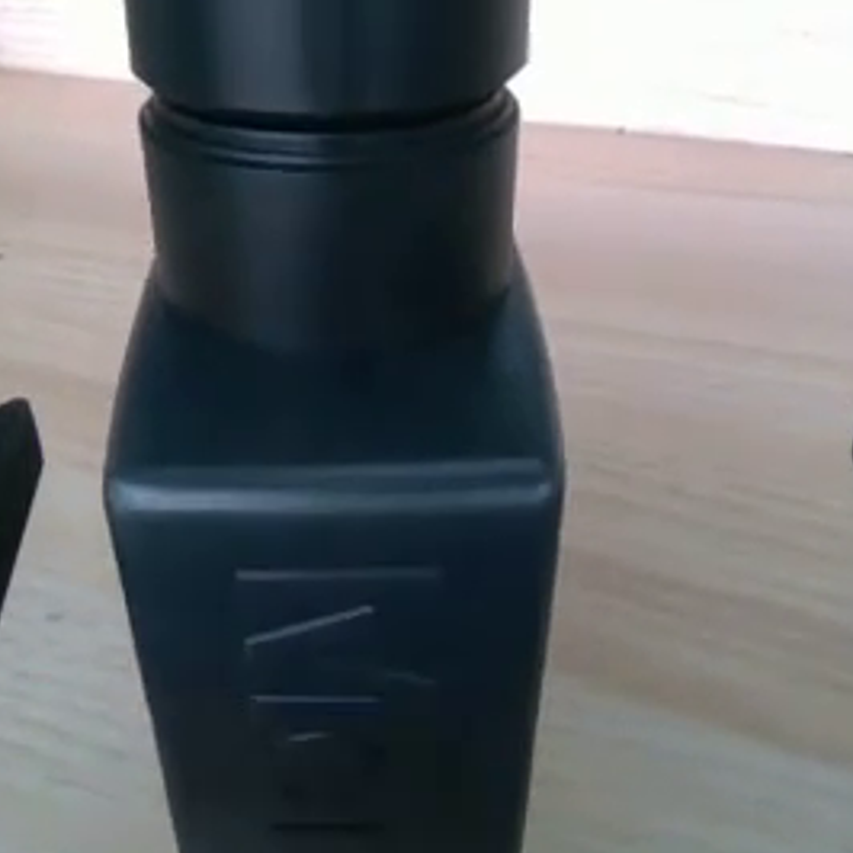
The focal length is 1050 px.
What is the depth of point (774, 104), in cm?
36.8
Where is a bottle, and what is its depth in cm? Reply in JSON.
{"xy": [335, 565], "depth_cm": 7.4}
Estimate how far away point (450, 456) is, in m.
0.07
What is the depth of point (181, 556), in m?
0.07
